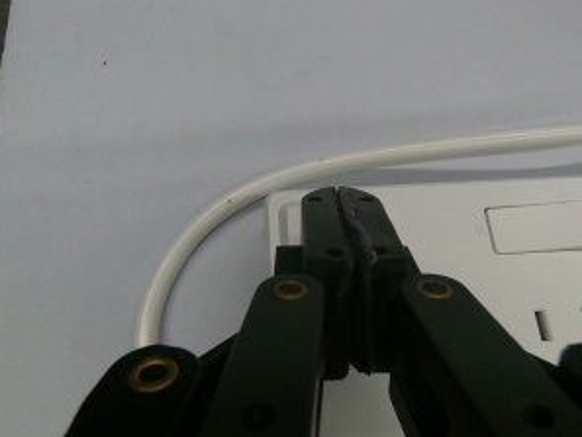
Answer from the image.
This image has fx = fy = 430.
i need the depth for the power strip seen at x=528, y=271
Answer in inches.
4 inches
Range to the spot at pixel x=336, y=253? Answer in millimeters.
83 millimeters
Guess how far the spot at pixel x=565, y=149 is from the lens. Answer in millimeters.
154 millimeters
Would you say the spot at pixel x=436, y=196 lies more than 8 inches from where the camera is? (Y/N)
N
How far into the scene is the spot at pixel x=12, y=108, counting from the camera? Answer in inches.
6 inches
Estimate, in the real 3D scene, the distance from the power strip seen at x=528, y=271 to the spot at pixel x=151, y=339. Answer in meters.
0.11 meters
